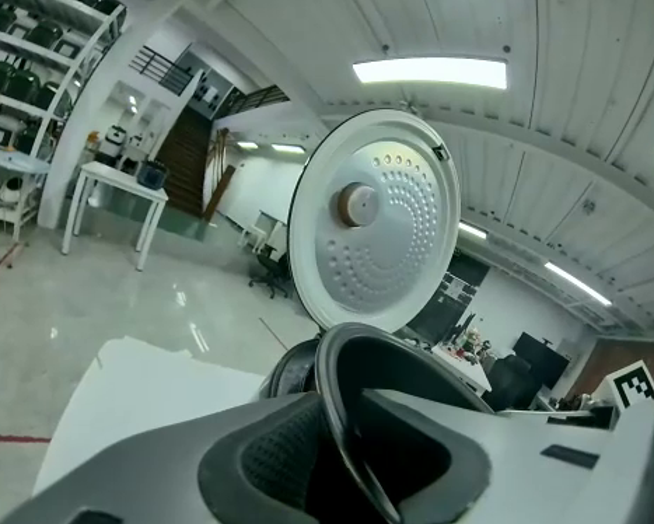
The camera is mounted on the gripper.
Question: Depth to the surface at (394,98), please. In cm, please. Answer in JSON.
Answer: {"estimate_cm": 204}

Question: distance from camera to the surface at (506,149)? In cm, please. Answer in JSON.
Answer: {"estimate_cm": 166}

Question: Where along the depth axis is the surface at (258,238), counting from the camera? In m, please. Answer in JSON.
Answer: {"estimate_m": 3.54}

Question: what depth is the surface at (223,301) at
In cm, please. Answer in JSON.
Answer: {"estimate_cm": 211}

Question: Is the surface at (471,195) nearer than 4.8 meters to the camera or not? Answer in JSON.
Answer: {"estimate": true}

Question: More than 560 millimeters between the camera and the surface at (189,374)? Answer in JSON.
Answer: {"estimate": false}

